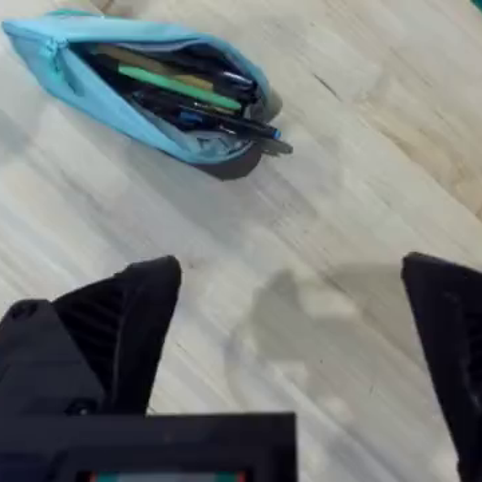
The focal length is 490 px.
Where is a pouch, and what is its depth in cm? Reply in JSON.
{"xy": [142, 91], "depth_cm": 43.5}
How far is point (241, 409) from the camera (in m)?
0.454
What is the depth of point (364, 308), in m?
0.449
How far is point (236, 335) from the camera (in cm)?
45.6
